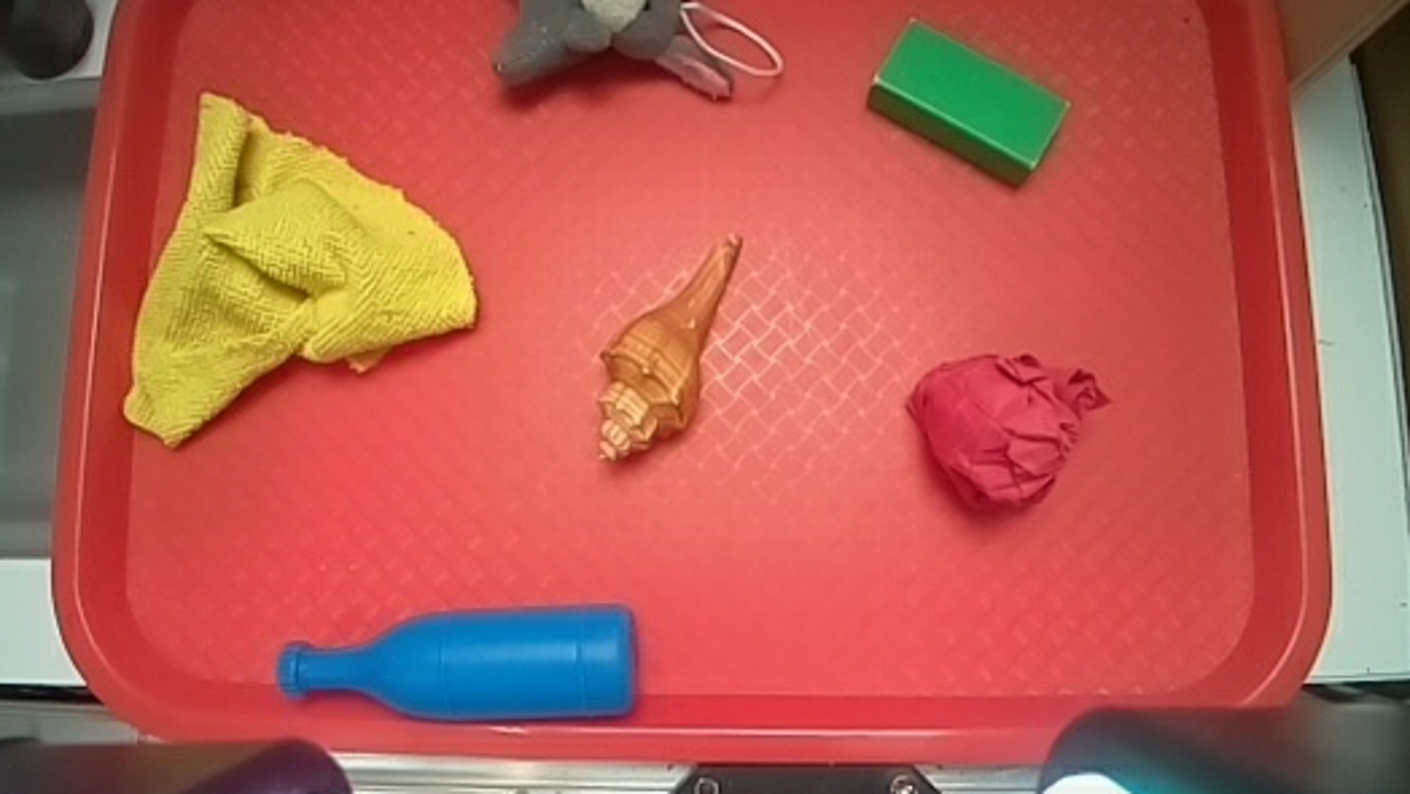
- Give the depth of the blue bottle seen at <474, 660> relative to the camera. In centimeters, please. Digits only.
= 27.4
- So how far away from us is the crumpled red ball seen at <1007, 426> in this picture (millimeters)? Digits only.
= 277
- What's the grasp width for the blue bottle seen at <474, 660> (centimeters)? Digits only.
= 3.3
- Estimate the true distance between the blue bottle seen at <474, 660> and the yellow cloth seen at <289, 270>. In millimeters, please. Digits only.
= 148
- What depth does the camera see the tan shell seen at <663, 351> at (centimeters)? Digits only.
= 29.4
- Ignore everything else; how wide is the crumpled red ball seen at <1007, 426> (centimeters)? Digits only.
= 5.2
